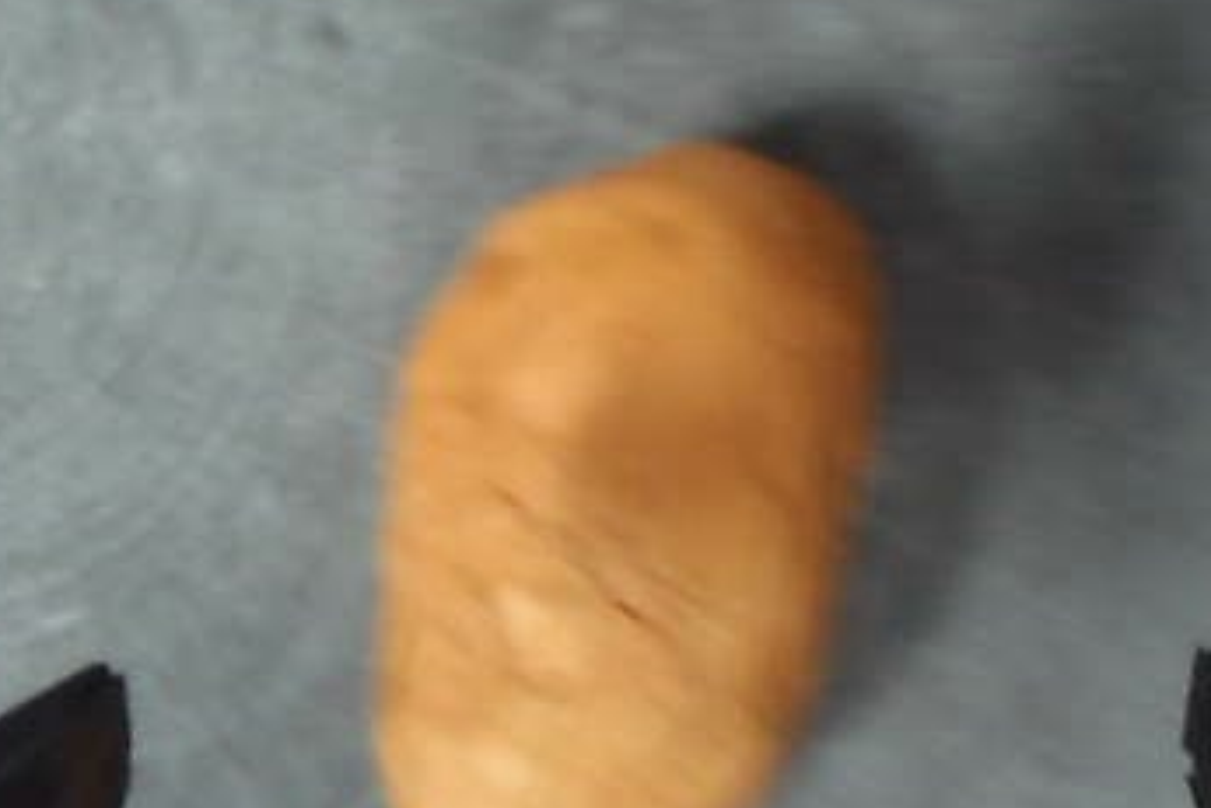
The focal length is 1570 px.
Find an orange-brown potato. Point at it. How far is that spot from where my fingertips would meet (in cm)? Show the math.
Where the fingertips would meet: pixel (664, 712), depth ≈ 12.3 cm
Orange-brown potato: pixel (617, 522), depth ≈ 16.3 cm
Ahead = object depth - fingertip depth = 16.3 - 12.3 = 4.0 cm
Right of the fingertips ≈ -0.5 cm
Down from the fingertips ≈ -1.0 cm
Total distance = sqrt(ahead^2 + right^2 + down^2) = sqrt(4.0^2 + (-0.5)^2 + (-1.0)^2) = 4.2 cm
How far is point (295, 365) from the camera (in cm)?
22.7
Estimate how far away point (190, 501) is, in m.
0.234
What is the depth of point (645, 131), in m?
0.208
